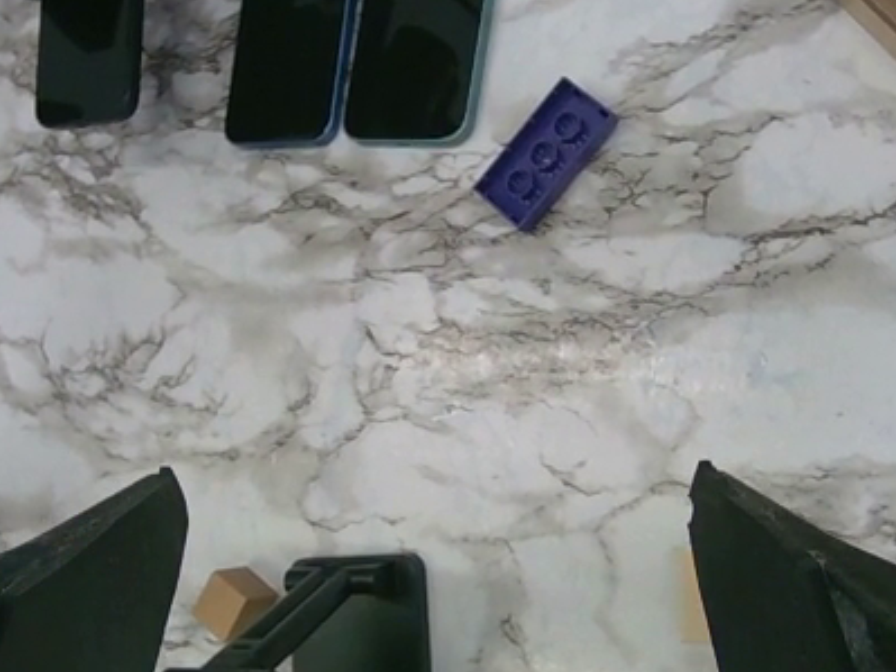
<question>Looking at this image, which object is farther from the gripper's fingertips: the black phone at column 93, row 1 or the purple-blue brick at column 571, row 124? Answer in JSON.</question>
<answer>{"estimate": "black phone"}</answer>
<question>Should a helper move the small wooden cube at column 236, row 596 left or right, as seen here, to put it in line with the gripper? Answer in JSON.</question>
<answer>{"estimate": "right"}</answer>
<question>In the image, to move the black phone to the small wooden cube at column 236, row 596, is the direction down or up? Answer in JSON.</question>
<answer>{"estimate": "down"}</answer>
